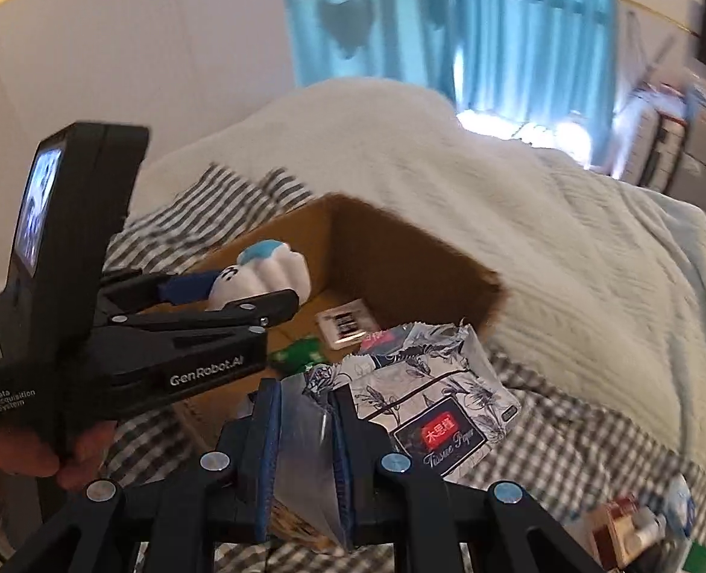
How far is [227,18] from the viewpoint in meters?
0.656

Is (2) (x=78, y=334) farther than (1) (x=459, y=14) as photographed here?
No

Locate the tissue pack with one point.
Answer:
(431,403)

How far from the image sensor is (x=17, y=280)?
93 mm

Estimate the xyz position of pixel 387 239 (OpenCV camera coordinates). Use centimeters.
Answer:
(3.7, -5.0, 39.8)

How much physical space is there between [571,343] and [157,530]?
1.542ft

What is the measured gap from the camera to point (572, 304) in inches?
16.91

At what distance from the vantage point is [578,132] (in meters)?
1.522

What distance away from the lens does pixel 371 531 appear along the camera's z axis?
62 millimetres

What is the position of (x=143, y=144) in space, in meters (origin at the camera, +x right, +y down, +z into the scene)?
(-0.067, -0.047, 0.101)

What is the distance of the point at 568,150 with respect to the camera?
5.209 ft

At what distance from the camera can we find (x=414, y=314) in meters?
0.421

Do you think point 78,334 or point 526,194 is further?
point 526,194

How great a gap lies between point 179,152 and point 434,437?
66.2 cm

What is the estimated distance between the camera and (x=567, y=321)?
41.7cm

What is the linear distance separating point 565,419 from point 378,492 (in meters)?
0.399

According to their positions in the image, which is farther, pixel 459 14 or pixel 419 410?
pixel 459 14

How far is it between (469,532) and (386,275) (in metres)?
0.366
